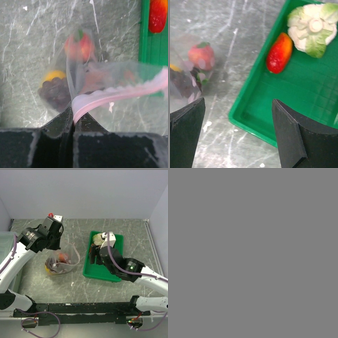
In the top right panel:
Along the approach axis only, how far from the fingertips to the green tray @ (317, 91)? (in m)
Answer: Estimated 0.155 metres.
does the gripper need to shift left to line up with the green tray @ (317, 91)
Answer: no
